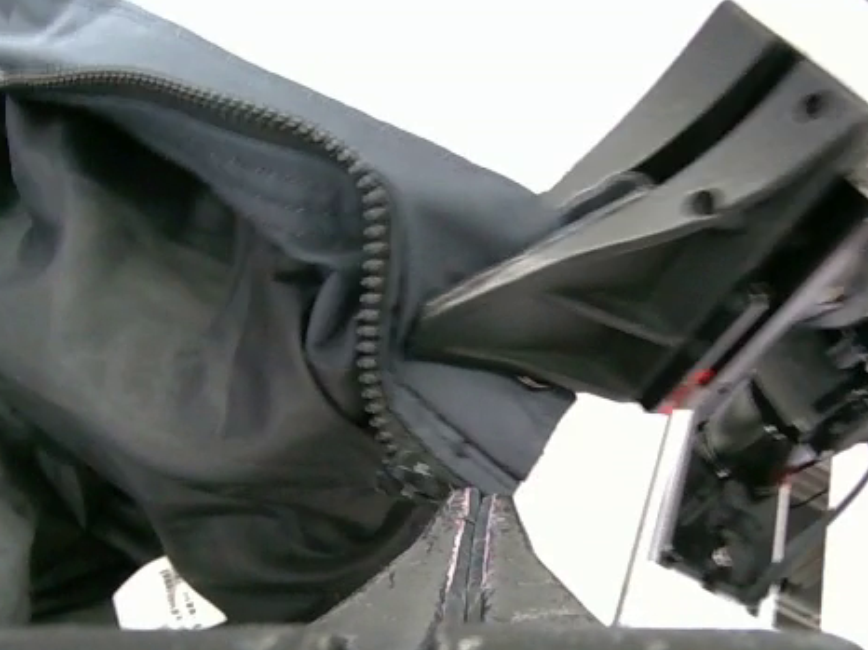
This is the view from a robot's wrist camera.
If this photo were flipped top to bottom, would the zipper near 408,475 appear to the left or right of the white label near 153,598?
Right.
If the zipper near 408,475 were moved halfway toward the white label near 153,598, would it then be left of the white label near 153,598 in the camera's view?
No.
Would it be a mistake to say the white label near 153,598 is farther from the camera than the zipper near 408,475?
No.
